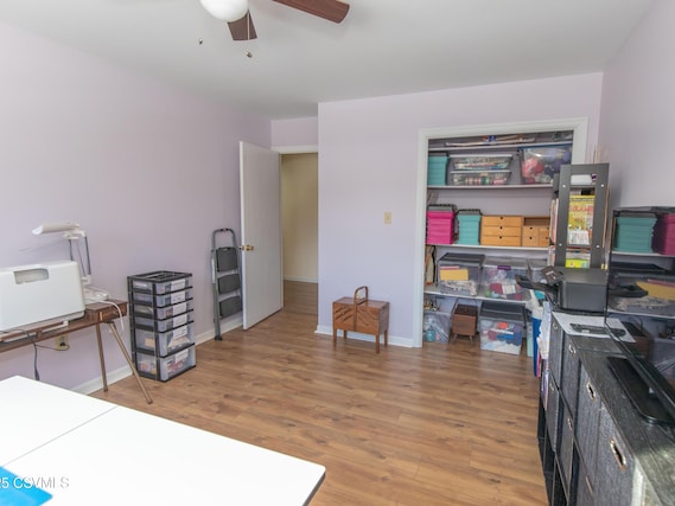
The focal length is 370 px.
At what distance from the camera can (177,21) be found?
209cm

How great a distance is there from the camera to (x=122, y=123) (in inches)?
109

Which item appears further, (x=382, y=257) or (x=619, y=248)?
(x=382, y=257)

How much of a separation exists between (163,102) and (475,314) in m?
3.38

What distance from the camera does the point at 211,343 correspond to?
361 cm

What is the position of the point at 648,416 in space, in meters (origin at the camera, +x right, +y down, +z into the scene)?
(0.75, 0.39, 0.86)

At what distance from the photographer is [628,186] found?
2.03 metres

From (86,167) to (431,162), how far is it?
2.78m

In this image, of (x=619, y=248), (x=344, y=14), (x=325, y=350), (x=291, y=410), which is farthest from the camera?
(x=325, y=350)

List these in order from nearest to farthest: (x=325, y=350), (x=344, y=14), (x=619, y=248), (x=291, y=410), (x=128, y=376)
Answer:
(x=619, y=248) < (x=344, y=14) < (x=291, y=410) < (x=128, y=376) < (x=325, y=350)

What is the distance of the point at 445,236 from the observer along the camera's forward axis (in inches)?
134

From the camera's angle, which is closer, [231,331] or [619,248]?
[619,248]

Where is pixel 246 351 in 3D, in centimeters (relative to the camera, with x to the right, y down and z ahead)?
(-83, 91, 340)

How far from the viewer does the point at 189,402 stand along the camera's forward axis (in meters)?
2.50

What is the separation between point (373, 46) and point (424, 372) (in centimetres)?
241

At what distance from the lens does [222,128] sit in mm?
3726

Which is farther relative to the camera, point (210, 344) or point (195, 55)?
point (210, 344)

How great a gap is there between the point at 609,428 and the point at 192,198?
338cm

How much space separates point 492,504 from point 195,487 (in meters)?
1.43

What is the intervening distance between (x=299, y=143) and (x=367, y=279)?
1824mm

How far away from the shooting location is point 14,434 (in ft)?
3.27

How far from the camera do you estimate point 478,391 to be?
8.64 ft

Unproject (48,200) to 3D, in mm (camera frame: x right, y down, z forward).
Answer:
(-1816, -328, 2356)
